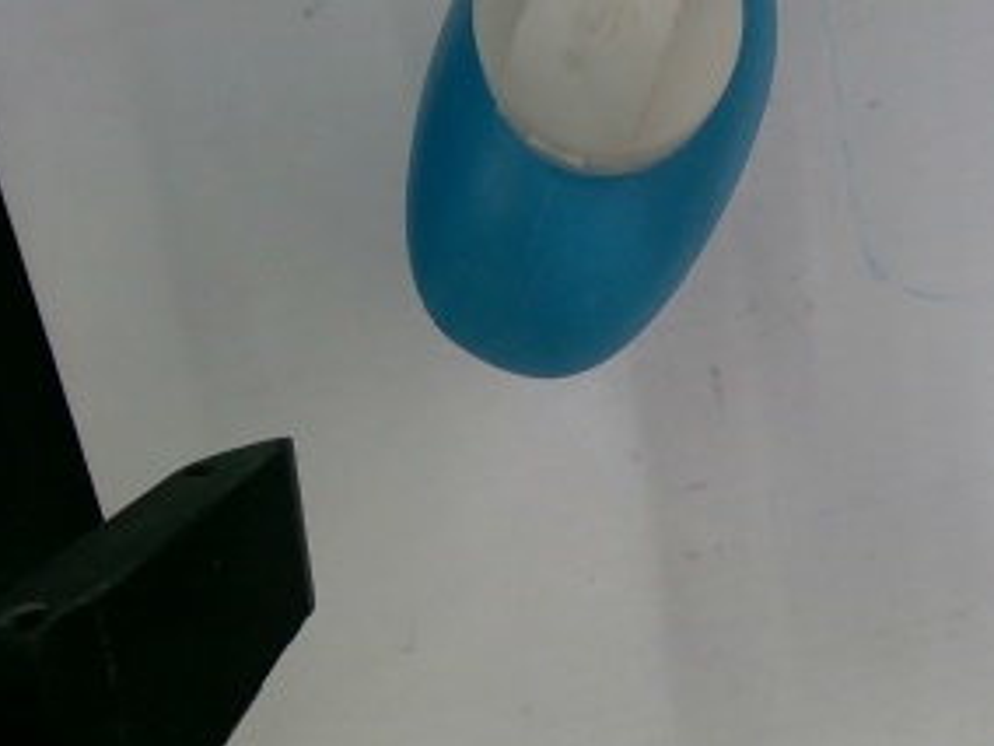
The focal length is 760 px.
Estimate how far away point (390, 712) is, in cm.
30.1
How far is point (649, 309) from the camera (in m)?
0.128
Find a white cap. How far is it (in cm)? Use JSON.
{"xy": [607, 68], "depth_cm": 8.3}
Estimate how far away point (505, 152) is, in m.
0.100
